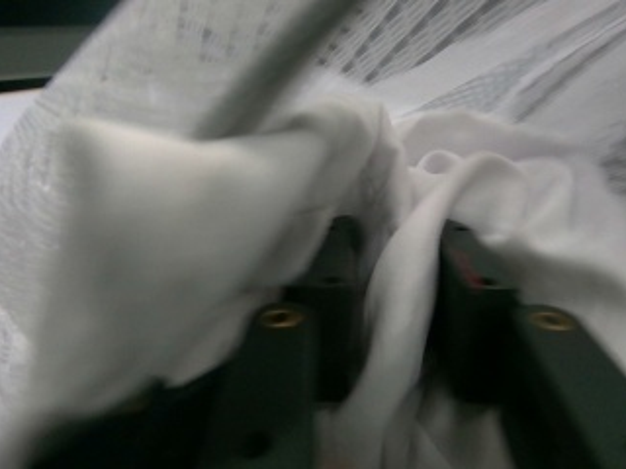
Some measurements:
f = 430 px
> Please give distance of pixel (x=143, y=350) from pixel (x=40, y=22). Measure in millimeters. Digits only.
1662
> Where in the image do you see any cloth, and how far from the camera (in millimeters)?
(x=177, y=225), 67 mm
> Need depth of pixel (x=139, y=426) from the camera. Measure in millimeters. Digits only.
57
